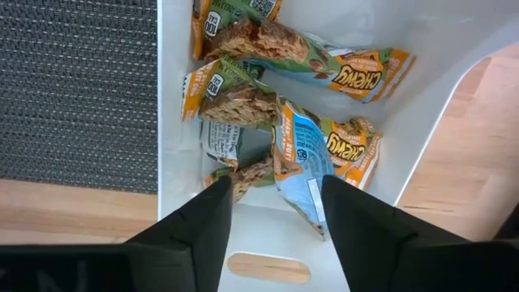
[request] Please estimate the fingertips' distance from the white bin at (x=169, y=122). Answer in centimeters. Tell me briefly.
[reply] Distance from the claw tips to the white bin at (x=169, y=122) is estimated at 6.0 cm.
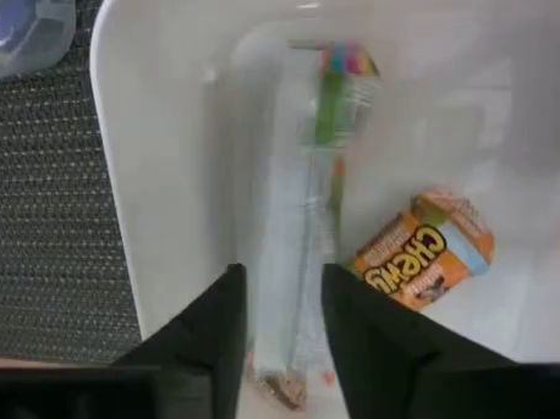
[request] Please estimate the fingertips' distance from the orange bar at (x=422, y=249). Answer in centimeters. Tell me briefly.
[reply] Distance from the claw tips to the orange bar at (x=422, y=249) is estimated at 6.4 cm.
